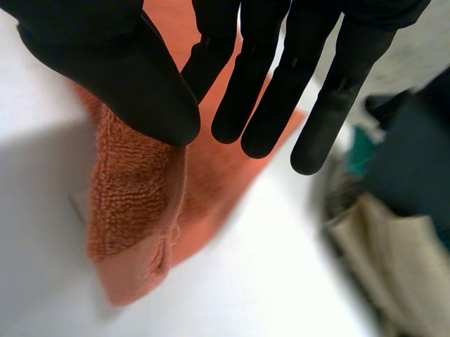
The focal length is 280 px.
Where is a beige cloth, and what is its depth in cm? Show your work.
Location: (396, 255)
Opposite edges: (364, 287), (442, 245)
Span in pixels = sqrt((442 - 364)**2 + (287 - 245)**2) = 89 px
True span ~ 6.9 cm
Distance = focal length * true span / span in pixels = 280 * 6.9 / 89 = 21.7 cm
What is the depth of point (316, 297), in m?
0.224
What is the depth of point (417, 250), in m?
0.192
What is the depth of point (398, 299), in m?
0.217
